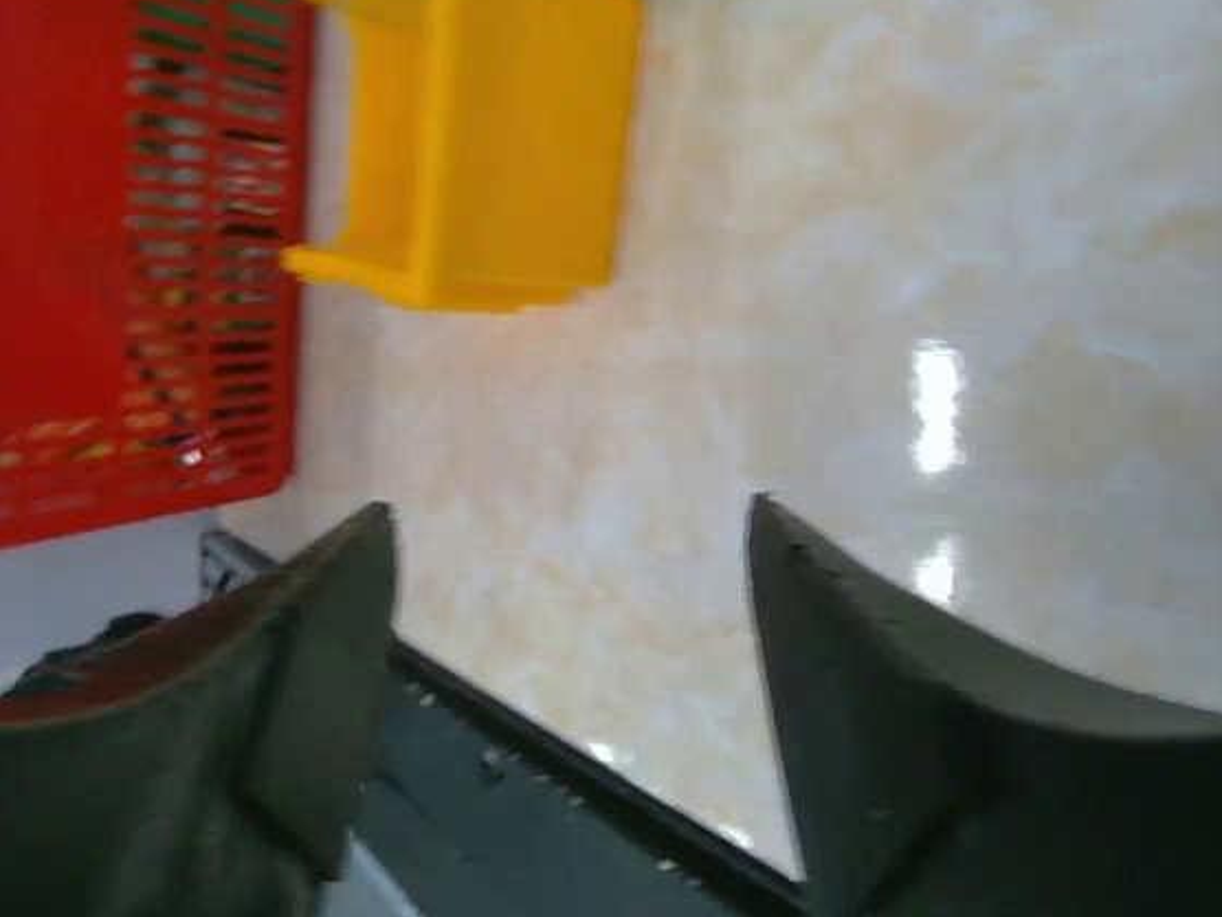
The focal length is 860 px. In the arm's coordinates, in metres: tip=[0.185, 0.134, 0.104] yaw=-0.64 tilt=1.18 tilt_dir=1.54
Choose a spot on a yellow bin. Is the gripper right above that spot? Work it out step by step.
Yellow bin: pixel (495, 51)
Spot straight below the gripper: (929, 478)
Gap right in the image ≈ -0.108 m
Gap up in the image ≈ 0.123 m
Image right, in the arm's axes = (cos(yaw), sin(yaw)) = (cos(-0.64), sin(-0.64)) = (0.802, -0.597)
Image up, in the arm's axes = (-sin(yaw), cos(yaw)) = (0.597, 0.802)
Move = gap right × image right + gap up × image up = -0.108 × (0.802, -0.597) + 0.123 × (0.597, 0.802) = (-0.013, 0.163) m
Goal = tip + move = (0.185, 0.134) + (-0.013, 0.163) = (0.172, 0.297) m
Length of the move = √((-0.013)² + 0.163²) = 0.164 m
Lined up (within 0.02 m)? 0.164 ≥ 0.02, so no
